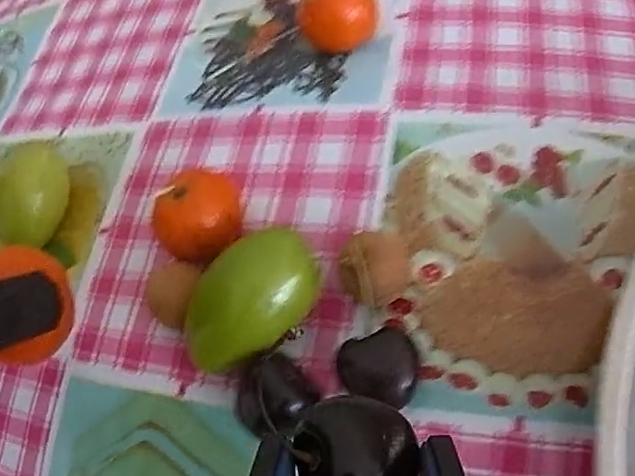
If this photo were mirrored horizontally, which would appear on the left, the dark cherry @ x=358, y=457 or the green mango?
1. the dark cherry
2. the green mango

1

Considering only the dark cherry @ x=358, y=457 and the green mango, is the green mango in the foreground or the background?
1. the background
2. the foreground

1

Suppose a light puff of air blows the green mango slightly toward the camera's right. Do the green mango and the dark cherry @ x=358, y=457 end up further apart or closer together?
1. further apart
2. closer together

2

If the camera fired its flash, would the green mango catch more of that light than the dark cherry @ x=358, y=457?
1. yes
2. no

2

